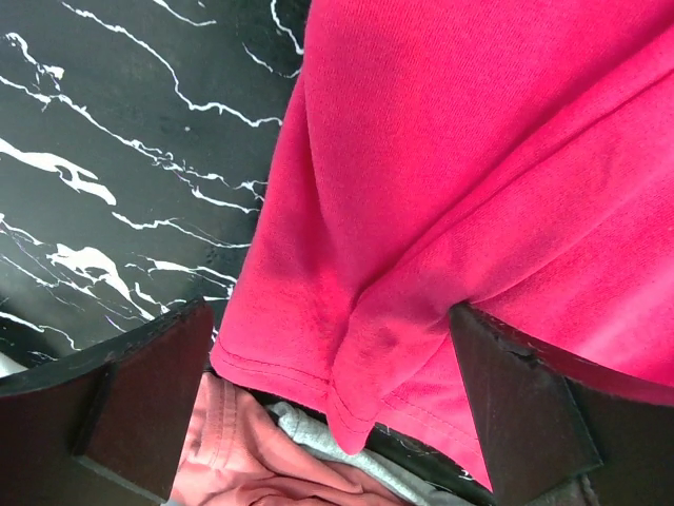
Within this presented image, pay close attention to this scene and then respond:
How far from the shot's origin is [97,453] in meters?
0.08

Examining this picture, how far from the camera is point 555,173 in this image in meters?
0.10

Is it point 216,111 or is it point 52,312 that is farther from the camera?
point 52,312

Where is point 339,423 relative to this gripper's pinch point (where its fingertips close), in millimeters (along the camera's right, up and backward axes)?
(2, -50, -22)

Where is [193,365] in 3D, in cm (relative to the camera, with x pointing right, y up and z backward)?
(-4.5, -3.4, -12.8)

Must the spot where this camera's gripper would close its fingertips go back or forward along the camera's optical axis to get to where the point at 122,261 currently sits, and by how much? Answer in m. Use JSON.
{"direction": "forward", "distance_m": 0.036}

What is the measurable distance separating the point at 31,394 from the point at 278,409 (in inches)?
7.10

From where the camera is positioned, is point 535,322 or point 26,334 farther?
point 26,334

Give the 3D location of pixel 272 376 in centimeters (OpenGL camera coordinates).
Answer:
(-2.9, -5.3, -18.1)

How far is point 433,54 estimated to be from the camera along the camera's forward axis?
88 millimetres

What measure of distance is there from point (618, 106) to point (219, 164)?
4.38 inches

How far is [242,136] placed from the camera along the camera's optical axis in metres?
0.13

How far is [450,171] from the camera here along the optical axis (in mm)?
105

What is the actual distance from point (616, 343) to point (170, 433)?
0.458 ft

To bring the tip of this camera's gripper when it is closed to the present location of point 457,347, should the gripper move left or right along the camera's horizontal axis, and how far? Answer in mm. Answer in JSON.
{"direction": "right", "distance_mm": 44}

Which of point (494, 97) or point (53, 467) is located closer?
point (53, 467)

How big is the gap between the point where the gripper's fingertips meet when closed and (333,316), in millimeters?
5

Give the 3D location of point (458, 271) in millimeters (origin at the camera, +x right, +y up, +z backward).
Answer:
(34, -4, -117)

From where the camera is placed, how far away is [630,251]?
11.1 cm

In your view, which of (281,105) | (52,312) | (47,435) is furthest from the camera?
(52,312)

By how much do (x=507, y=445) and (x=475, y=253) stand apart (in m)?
0.05

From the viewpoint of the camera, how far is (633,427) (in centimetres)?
6.0

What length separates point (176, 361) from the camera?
11.4 cm

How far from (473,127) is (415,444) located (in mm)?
187

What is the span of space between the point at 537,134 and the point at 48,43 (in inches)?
5.58

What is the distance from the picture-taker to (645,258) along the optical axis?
0.11 metres

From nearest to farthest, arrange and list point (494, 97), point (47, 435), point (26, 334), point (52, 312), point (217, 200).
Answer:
point (47, 435) → point (494, 97) → point (217, 200) → point (52, 312) → point (26, 334)
